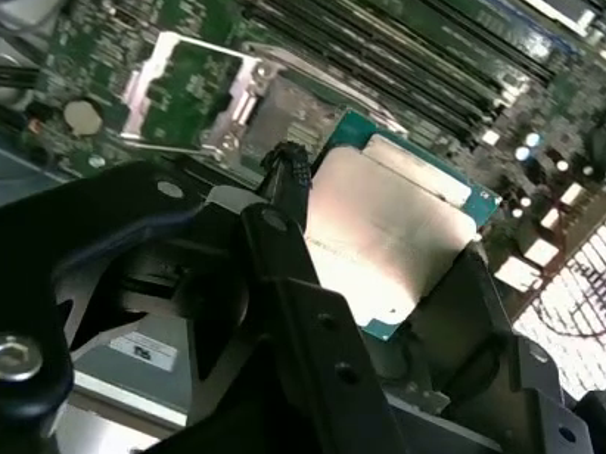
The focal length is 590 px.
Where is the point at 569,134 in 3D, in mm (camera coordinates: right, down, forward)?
(153, -53, 331)

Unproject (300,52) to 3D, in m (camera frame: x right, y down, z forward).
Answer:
(-0.001, -0.093, 0.319)

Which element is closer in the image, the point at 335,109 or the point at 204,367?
the point at 204,367

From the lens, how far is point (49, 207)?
0.092 meters

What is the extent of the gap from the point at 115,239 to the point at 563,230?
0.309m

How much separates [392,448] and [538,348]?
0.065 meters

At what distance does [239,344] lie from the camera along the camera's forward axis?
0.098 metres

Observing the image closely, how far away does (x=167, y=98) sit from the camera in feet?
1.106

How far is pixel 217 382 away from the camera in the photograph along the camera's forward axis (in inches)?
3.96

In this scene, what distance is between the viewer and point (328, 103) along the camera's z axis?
1.084 ft

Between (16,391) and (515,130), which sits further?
(515,130)

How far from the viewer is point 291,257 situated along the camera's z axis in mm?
106

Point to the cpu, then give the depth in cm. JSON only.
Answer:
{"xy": [394, 220], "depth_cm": 14.9}

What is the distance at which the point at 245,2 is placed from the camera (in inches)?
11.84

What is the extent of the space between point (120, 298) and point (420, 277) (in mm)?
83

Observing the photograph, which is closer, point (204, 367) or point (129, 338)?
point (204, 367)

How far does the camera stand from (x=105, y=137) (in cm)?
35.0

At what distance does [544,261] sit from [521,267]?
0.014 m
